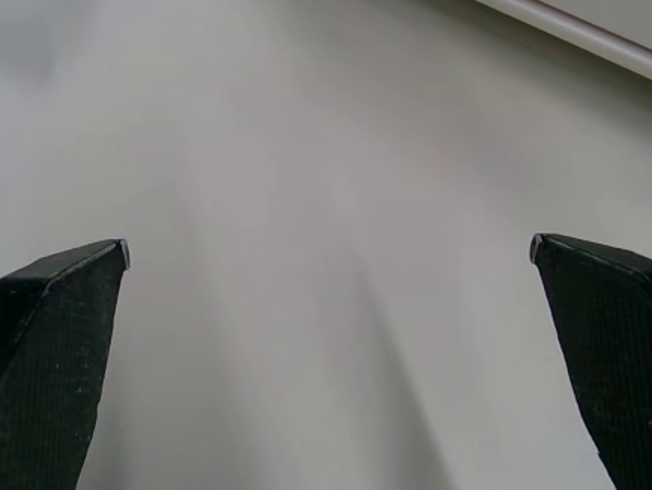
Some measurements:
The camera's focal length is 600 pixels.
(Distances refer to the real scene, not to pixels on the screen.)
distance between pixel (x=585, y=41) and pixel (x=316, y=266):
0.12 m
extra depth of pixel (x=316, y=266) over pixel (x=65, y=391):
0.11 m
depth of pixel (x=364, y=272):
0.19 m
sensor-to-pixel (x=585, y=41) distance:
0.19 m
pixel (x=310, y=352) z-depth:
0.17 m
pixel (x=293, y=268) to pixel (x=364, y=272) straight line:
0.02 m
range to pixel (x=293, y=268):
0.19 m
pixel (x=293, y=289) camera range:
0.18 m
